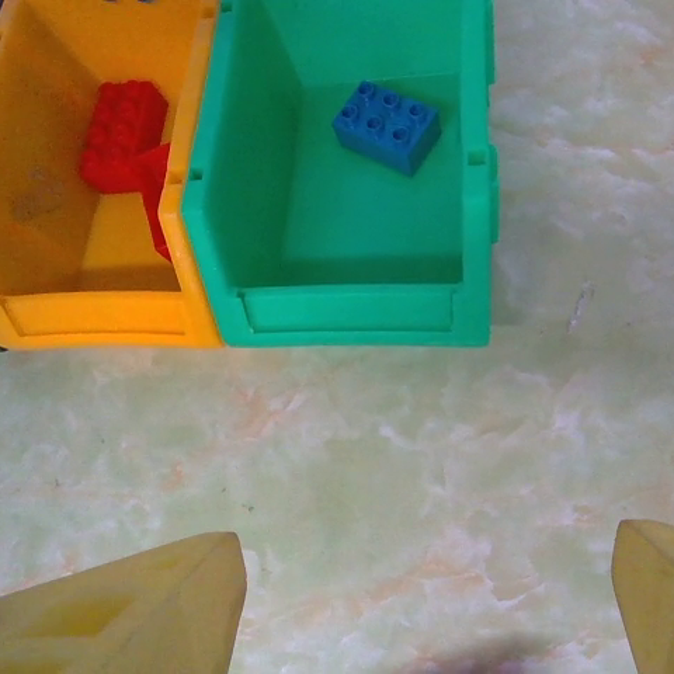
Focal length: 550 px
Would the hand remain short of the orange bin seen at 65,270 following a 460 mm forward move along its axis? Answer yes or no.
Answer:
no
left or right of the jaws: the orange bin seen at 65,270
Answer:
left
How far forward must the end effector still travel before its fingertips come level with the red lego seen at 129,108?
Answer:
26.6 cm
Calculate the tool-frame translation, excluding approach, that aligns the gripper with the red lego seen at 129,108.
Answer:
16.6 cm to the left, 6.1 cm up
